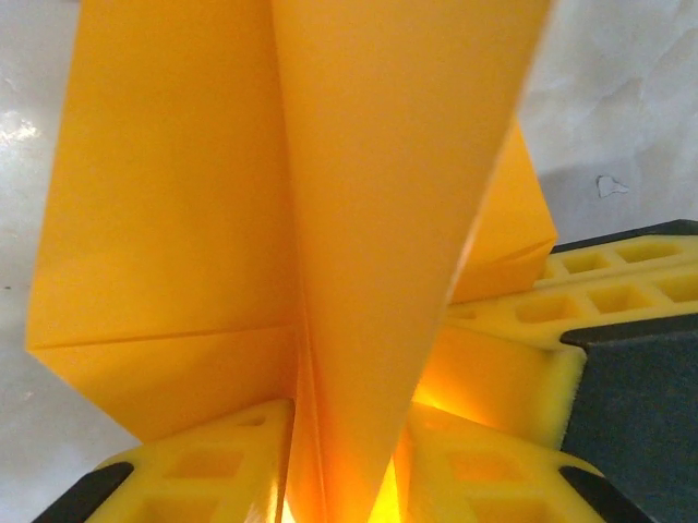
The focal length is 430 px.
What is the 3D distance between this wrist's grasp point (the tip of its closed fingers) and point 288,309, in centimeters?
2.8

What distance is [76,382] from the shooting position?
76 millimetres

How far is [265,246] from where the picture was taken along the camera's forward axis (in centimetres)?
8.7

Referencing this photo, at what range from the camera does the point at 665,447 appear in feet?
0.21

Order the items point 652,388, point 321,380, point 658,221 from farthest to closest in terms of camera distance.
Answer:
1. point 658,221
2. point 321,380
3. point 652,388

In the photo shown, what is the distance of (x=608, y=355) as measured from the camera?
0.06 metres

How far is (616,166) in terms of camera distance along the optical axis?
0.427ft

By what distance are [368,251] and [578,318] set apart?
0.04 m

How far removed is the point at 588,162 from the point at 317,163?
92 mm

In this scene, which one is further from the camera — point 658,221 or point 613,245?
point 658,221

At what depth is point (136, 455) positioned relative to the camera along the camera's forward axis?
66mm

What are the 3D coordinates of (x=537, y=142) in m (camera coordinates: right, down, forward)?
(0.052, -0.033, 0.113)

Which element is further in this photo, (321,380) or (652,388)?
(321,380)

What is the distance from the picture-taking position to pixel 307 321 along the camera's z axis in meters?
0.09

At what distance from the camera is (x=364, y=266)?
0.07 metres

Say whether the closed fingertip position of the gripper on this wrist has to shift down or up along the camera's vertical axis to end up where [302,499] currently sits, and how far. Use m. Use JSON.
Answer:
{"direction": "down", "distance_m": 0.020}

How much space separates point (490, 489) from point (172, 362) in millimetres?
59

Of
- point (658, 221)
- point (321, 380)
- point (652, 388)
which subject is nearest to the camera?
point (652, 388)

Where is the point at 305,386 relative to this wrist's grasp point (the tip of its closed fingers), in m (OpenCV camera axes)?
(-0.009, -0.008, 0.000)

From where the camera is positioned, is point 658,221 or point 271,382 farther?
point 658,221

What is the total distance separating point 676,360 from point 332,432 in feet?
0.20

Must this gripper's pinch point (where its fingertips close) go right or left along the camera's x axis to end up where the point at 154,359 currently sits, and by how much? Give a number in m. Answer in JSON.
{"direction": "left", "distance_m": 0.036}

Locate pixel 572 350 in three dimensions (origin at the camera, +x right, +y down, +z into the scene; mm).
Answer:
(34, 13, 64)

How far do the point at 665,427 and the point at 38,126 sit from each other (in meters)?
0.11

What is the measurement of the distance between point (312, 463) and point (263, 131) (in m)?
0.07

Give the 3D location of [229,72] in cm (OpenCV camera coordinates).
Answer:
(-2.0, -3.5, 7.7)

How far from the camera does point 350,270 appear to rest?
0.07 metres
